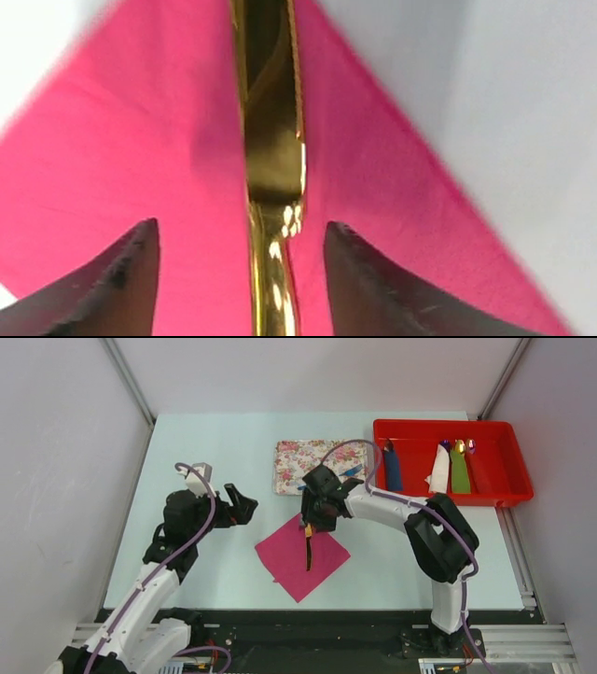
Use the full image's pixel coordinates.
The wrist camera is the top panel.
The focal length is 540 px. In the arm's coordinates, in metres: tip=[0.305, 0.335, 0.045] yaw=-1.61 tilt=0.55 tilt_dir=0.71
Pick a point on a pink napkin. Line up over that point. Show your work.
Pink napkin: pixel (118, 196)
Spot straight below the gripper: (269, 195)
Gap right in the image ~ -0.058 m
Gap up in the image ~ -0.014 m
Image right, in the arm's axes = (cos(yaw), sin(yaw)) = (cos(-1.61), sin(-1.61)) = (-0.039, -0.999)
Image up, in the arm's axes = (-sin(yaw), cos(yaw)) = (0.999, -0.039)
Move = gap right * image right + gap up * image up = -0.058 * (-0.039, -0.999) + (-0.014) * (0.999, -0.039) = (-0.012, 0.058) m
Target = tip + move = (0.305, 0.335) + (-0.012, 0.058) = (0.293, 0.393) m
Length of the move = sqrt((-0.012)**2 + 0.058**2) = 0.059 m
Lined up already (within 0.02 m)? 0.059 >= 0.02, so no
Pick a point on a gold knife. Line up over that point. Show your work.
Gold knife: pixel (263, 86)
Spot straight below the gripper: (269, 195)
Gap right in the image ~ -0.001 m
Gap up in the image ~ 0.035 m
Image right, in the arm's axes = (cos(yaw), sin(yaw)) = (cos(-1.61), sin(-1.61)) = (-0.039, -0.999)
Image up, in the arm's axes = (-sin(yaw), cos(yaw)) = (0.999, -0.039)
Move = gap right * image right + gap up * image up = -0.001 * (-0.039, -0.999) + 0.035 * (0.999, -0.039) = (0.035, 0.000) m
Target = tip + move = (0.305, 0.335) + (0.035, 0.000) = (0.340, 0.335) m
Length of the move = sqrt(0.035**2 + 0.000**2) = 0.035 m
Lined up already (within 0.02 m)? 0.035 >= 0.02, so no
